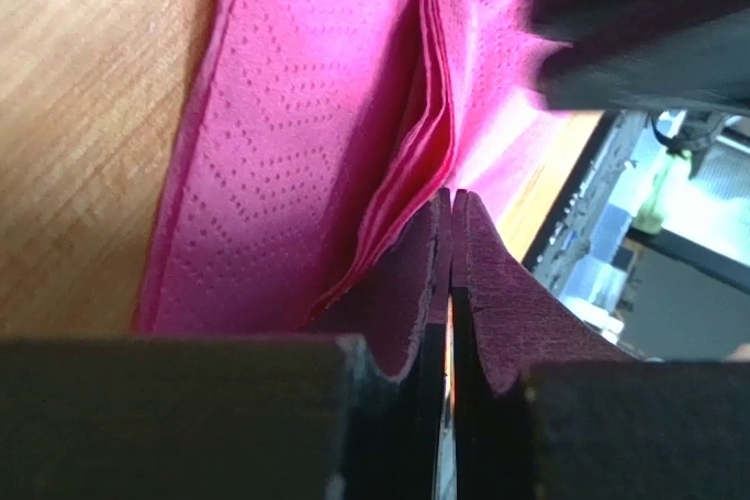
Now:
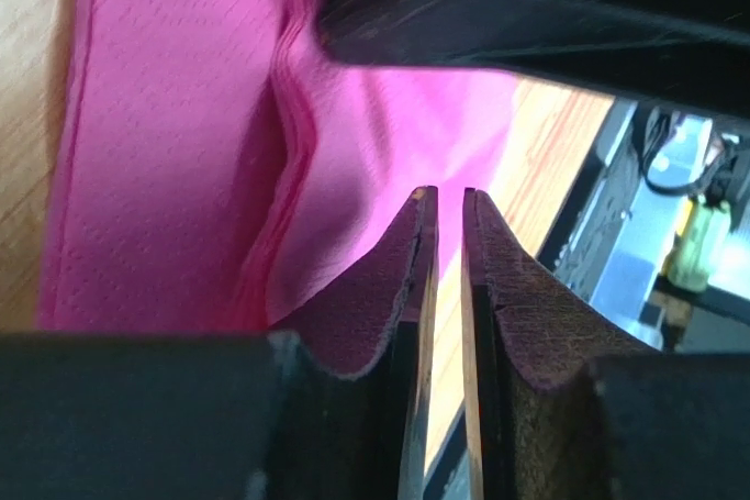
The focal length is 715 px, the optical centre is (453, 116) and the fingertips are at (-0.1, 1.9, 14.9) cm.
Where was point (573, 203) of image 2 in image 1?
[590, 151]
